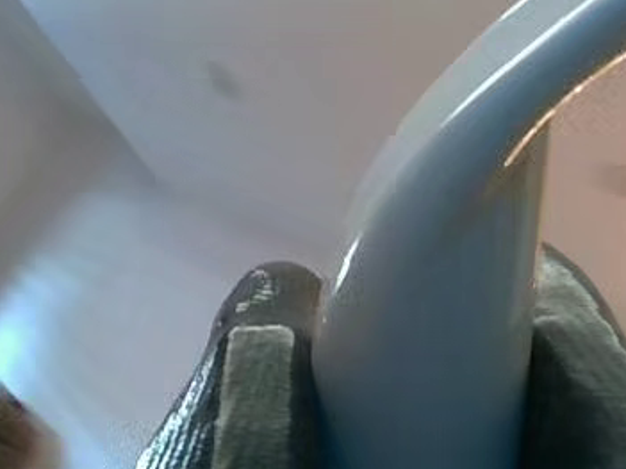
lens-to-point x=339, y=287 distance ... 6.5 centimetres.
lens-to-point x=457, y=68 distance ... 6.6 centimetres.
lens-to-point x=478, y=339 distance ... 6.3 centimetres.
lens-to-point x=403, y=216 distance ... 6.1 centimetres.
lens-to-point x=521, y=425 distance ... 6.6 centimetres.
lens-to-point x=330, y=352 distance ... 6.5 centimetres.
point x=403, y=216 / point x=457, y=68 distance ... 1.5 centimetres.
